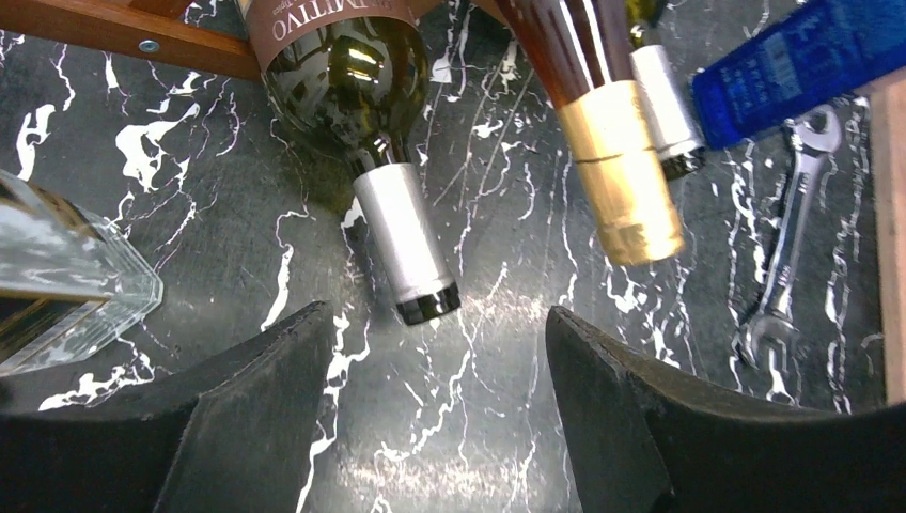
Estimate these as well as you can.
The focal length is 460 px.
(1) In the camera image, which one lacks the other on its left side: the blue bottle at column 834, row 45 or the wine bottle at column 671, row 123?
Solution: The wine bottle
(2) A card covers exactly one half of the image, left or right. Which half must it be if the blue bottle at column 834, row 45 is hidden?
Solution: Right
